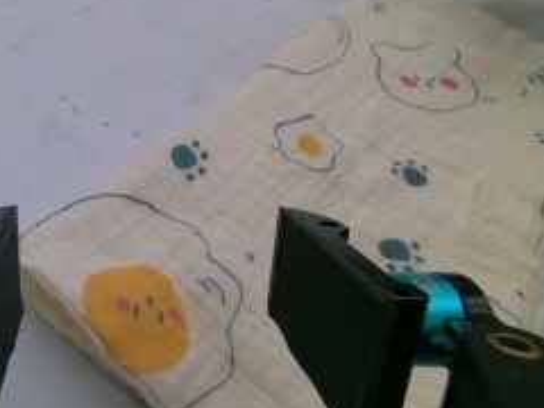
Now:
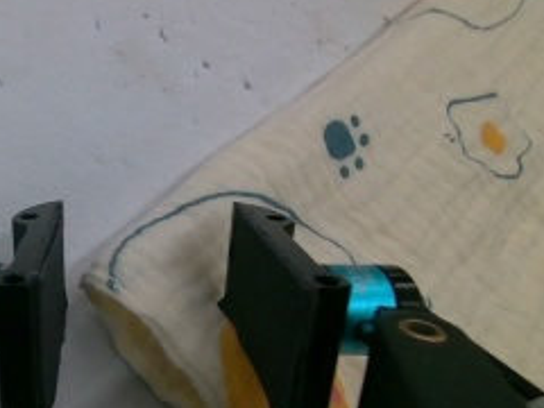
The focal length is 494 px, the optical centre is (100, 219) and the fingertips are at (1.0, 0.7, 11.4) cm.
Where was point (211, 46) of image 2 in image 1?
[111, 112]
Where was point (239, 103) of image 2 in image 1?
[130, 147]
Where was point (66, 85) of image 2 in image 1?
[5, 149]
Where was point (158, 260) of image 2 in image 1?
[48, 237]
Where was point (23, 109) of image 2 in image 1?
out of view
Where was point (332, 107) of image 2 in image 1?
[178, 137]
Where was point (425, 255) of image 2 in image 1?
[251, 226]
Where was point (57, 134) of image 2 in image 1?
out of view
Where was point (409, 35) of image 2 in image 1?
[244, 84]
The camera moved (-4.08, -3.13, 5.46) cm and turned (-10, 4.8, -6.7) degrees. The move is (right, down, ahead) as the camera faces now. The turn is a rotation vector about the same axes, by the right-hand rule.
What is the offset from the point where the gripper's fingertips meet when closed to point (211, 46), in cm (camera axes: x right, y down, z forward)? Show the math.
Match in image 1: (111, 112)
Lens distortion: small
Without the rotation = (111, 112) rotated by (10, -4.8, 6.7) degrees = (87, 17)
Disparity in x = 87 − 211 = -124 px
Pixels from centre = 87 − 100 = -13 px
Depth = (focal length × move right − pixels from centre × move ahead) ÷ disparity = (494 × (-4.08) − (-13) × 5.46) ÷ (-124) = (-2015.52 − (-70.98)) ÷ (-124) = -1944.54 ÷ (-124) = 15.7 cm
Right of the camera = (x − centre x) × depth ÷ focal length = (211 − 100) × 15.7 ÷ 494 = 3.5 cm
Down from the camera = (y − centre y) × depth ÷ focal length = (46 − 219) × 15.7 ÷ 494 = -5.5 cm
Offset = (right, down, depth) − fingertips = (3.5, -5.5, 15.7) − (1.0, 0.7, 11.4) = (2.5, -6.2, 4.3) cm
Would the fingertips close on that exact spot? no
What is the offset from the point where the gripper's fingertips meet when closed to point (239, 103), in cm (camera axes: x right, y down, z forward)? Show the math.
Match in image 1: (130, 147)
Lens distortion: small
Without the rotation = (130, 147) rotated by (10, -4.8, 6.7) degrees = (103, 58)
Disparity in x = 103 − 239 = -136 px
Pixels from centre = 103 − 100 = 3 px
Depth = (focal length × move right − pixels from centre × move ahead) ÷ disparity = (494 × (-4.08) − 3 × 5.46) ÷ (-136) = (-2015.52 − 16.38) ÷ (-136) = -2031.9 ÷ (-136) = 14.9 cm
Right of the camera = (x − centre x) × depth ÷ focal length = (239 − 100) × 14.9 ÷ 494 = 4.2 cm
Down from the camera = (y − centre y) × depth ÷ focal length = (103 − 219) × 14.9 ÷ 494 = -3.5 cm
Offset = (right, down, depth) − fingertips = (4.2, -3.5, 14.9) − (1.0, 0.7, 11.4) = (3.2, -4.2, 3.5) cm
Would the fingertips close on that exact spot? no
